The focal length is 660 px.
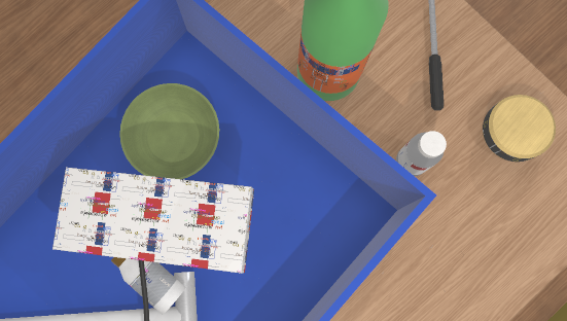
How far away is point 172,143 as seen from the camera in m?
0.892

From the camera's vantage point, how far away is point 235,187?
2.429 ft

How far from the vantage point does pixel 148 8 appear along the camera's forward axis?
0.770 meters

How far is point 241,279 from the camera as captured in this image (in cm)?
86.7

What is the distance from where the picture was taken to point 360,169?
84.3 centimetres

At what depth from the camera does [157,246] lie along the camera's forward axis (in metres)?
0.737

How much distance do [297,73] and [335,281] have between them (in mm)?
283

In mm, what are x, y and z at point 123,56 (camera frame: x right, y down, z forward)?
(-200, -131, 808)

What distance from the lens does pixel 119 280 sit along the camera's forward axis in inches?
34.04

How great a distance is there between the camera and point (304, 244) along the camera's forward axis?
87.6 centimetres

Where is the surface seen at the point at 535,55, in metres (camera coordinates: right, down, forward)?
(0.636, -0.268, 1.703)

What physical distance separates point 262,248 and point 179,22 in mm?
324

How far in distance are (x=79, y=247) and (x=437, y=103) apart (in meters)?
0.498
